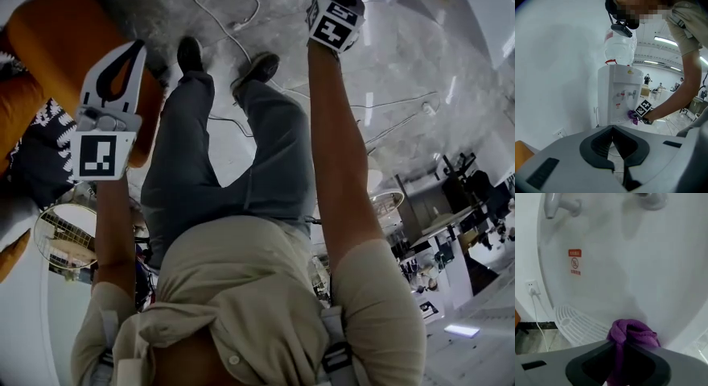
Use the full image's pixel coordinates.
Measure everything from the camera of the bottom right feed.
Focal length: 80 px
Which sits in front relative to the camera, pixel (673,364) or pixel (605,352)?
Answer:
Pixel (673,364).
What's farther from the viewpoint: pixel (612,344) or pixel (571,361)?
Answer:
Pixel (612,344).
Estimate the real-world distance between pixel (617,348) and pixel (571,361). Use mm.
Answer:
63 millimetres.
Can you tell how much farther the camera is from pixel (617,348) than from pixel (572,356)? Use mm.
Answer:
34 millimetres.
